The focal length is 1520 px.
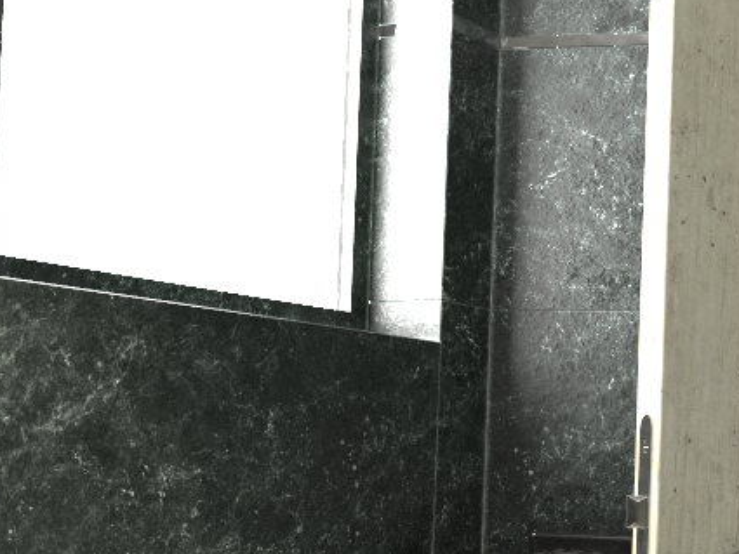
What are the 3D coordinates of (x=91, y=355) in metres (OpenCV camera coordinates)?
(-0.41, 0.12, 2.33)

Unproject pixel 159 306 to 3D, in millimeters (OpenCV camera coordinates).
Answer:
(-322, 49, 2439)

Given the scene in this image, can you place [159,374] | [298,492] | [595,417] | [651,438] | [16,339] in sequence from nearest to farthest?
[651,438] → [16,339] → [159,374] → [298,492] → [595,417]

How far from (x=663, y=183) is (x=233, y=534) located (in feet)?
5.28

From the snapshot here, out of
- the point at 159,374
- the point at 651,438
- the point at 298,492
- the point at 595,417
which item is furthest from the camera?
the point at 595,417

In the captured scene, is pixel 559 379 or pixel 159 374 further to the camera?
pixel 559 379

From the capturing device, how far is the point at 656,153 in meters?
1.09

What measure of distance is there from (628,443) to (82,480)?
1.19 m

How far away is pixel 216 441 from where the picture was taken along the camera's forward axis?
8.28 feet

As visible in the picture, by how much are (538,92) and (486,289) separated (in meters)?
0.42

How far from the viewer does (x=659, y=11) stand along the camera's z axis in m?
1.11

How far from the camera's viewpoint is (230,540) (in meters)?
2.53

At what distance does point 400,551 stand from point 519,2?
1.18 m

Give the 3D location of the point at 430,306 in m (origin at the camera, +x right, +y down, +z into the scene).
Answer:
(0.12, 0.06, 3.05)

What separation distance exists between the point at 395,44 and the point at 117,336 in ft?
3.55

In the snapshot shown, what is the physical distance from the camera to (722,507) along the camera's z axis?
1.05m

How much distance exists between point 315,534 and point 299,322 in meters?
0.38

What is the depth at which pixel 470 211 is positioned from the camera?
3.12 m

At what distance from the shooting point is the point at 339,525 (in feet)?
9.04

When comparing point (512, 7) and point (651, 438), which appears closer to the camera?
point (651, 438)

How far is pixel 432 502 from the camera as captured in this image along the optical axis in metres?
2.98

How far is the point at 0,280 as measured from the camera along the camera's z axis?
221 centimetres

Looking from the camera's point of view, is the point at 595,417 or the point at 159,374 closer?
the point at 159,374
